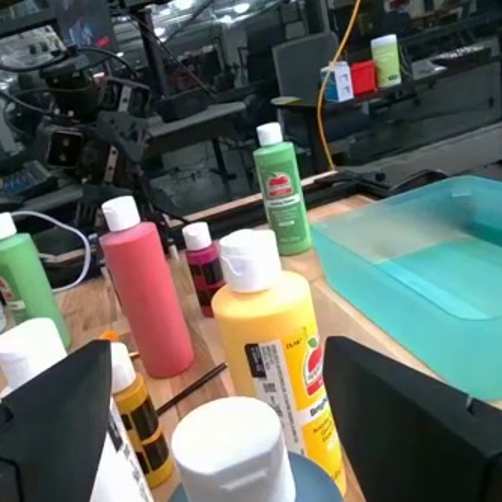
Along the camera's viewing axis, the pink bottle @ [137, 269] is 403 mm out.
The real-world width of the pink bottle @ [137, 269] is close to 46 mm.
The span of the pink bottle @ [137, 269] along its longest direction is 164 mm.
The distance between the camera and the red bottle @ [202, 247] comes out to 501 mm.
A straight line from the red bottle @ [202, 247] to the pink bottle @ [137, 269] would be 116 mm long.
